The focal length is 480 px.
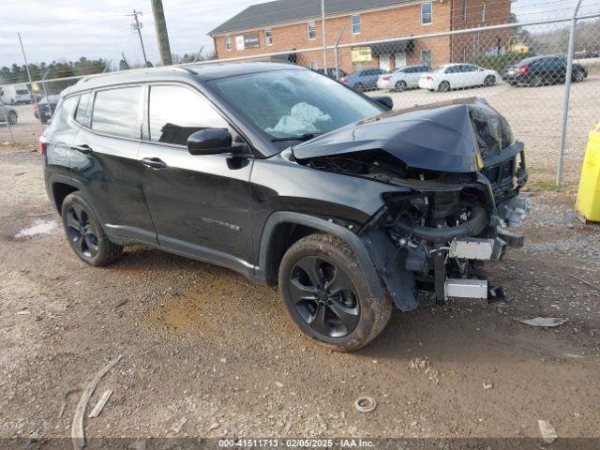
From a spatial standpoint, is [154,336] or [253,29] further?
[253,29]

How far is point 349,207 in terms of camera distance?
2768 mm

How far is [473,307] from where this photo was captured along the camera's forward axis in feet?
11.7

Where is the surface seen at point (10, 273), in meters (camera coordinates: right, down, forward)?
(-3.10, 0.52, 5.11)

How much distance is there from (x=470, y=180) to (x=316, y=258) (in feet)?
3.39

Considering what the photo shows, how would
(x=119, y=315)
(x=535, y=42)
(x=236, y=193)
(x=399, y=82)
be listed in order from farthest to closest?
(x=399, y=82), (x=535, y=42), (x=119, y=315), (x=236, y=193)

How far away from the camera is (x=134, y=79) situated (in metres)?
4.05

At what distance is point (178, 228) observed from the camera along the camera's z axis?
3811 mm

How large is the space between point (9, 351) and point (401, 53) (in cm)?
3464

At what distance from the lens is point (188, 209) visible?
3.65m

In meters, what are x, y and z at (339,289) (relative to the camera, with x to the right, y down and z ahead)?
(0.25, 0.41, 3.01)

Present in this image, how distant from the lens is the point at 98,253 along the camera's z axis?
15.8ft

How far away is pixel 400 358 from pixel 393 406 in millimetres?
457

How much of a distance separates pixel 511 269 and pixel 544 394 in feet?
5.20

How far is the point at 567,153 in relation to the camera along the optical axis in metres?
8.57

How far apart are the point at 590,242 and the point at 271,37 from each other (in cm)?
4723

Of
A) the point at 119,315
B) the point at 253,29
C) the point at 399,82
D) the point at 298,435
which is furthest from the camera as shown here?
the point at 253,29

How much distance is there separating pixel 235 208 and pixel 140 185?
1.09 m

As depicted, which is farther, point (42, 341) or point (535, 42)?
point (535, 42)

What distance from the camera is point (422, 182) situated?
2721 mm

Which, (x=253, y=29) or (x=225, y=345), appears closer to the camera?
(x=225, y=345)

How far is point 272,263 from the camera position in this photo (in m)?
3.30

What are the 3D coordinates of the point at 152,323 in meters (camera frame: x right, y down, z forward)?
(-1.17, 0.78, 3.77)
